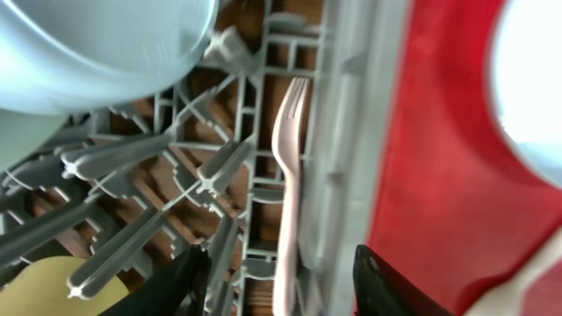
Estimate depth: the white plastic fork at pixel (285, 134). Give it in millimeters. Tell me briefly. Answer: Close to 175 mm.
